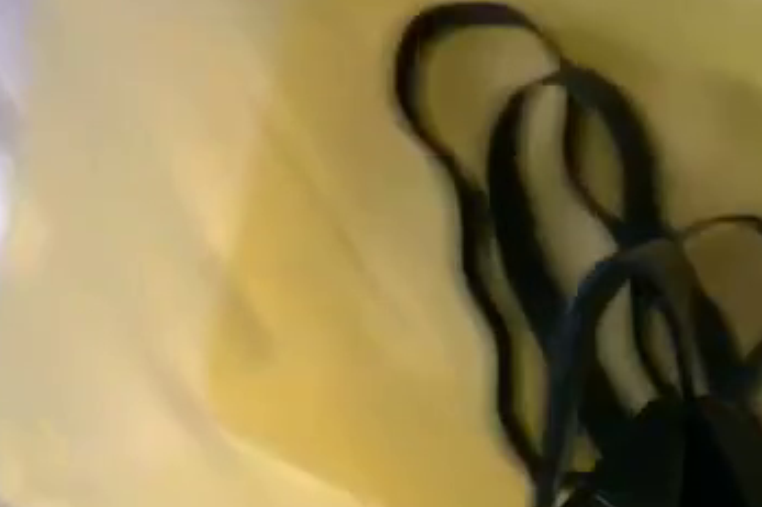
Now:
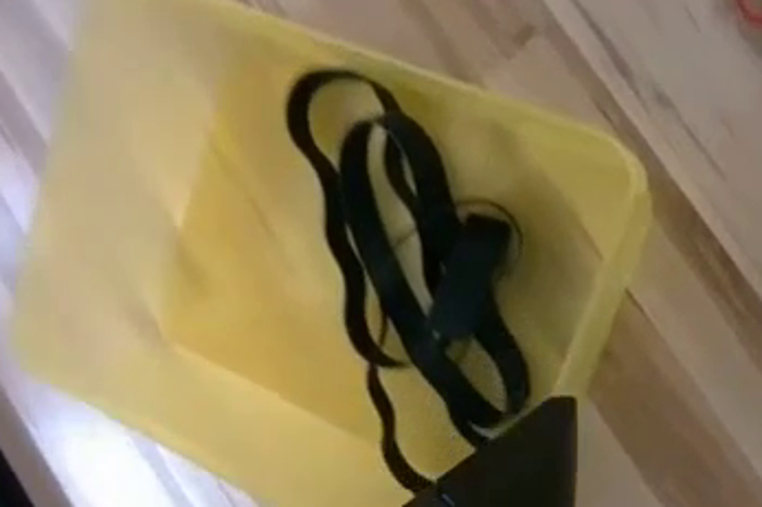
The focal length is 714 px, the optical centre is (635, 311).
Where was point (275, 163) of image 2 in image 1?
[369, 158]
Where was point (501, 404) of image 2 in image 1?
out of view
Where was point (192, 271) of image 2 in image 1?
[246, 322]
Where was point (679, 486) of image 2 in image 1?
out of view
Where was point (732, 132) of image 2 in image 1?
out of view
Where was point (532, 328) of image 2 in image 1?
out of view
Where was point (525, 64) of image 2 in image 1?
out of view
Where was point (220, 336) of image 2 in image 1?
[292, 420]
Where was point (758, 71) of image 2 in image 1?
out of view
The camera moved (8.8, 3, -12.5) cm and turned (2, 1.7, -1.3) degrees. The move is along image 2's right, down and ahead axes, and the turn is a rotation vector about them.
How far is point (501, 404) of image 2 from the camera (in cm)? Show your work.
In image 1: out of view, so can't triangulate
Depth by eye ≈ 32.5 cm
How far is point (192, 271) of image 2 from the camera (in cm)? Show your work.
In image 1: (246, 322)
Lens distortion: small
Corrected for the turn = (246, 322) rotated by (-2, -1.7, 1.3) degrees = (217, 338)
Shift in y = 338 - 271 = 67 px
Pixels from centre = 338 - 311 = 27 px
Depth = (focal length · move down - pixels from centre · move ahead) / shift = (714 · 3 - 27 · (-12.5)) / 67 = (2142 - (-337.5)) / 67 = 2479.5 / 67 = 37.0 cm
